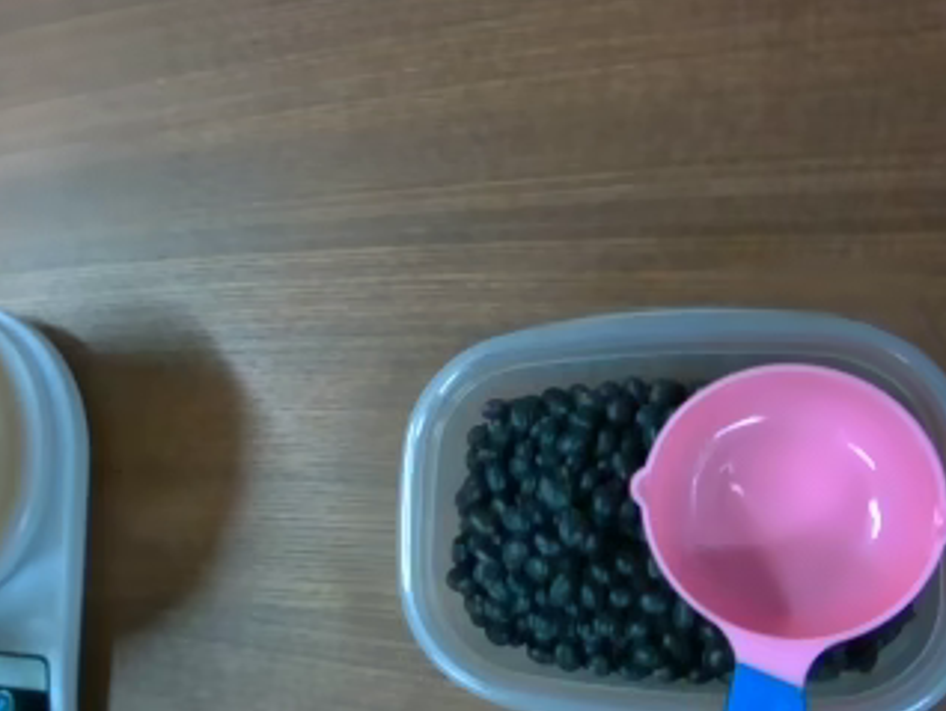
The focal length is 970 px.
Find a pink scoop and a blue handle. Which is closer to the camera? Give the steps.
Pink scoop: pixel (786, 486), depth ≈ 27.6 cm
Blue handle: pixel (768, 694), depth ≈ 25.1 cm
Depths: 25.1 < 27.6
Closer: blue handle
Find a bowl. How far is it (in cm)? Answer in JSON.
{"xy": [688, 343], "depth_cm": 28.7}
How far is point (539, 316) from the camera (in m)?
0.376
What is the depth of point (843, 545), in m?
0.268
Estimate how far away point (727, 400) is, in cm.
26.5
